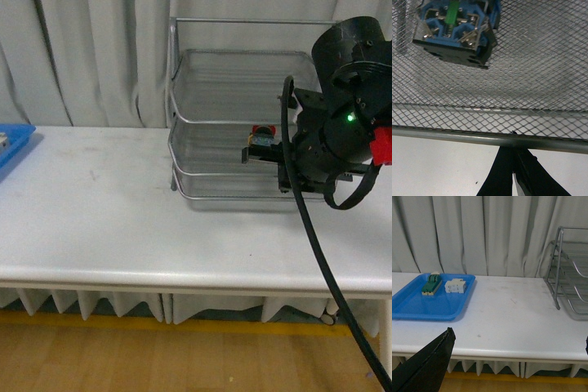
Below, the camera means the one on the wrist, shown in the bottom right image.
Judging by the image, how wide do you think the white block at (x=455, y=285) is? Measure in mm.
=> 84 mm.
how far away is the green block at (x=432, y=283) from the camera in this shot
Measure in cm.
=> 64.9 cm.
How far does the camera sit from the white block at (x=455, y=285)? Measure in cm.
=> 64.1 cm.
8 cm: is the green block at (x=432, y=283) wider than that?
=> No.
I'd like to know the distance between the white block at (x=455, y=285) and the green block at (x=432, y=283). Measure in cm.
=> 9.8 cm.
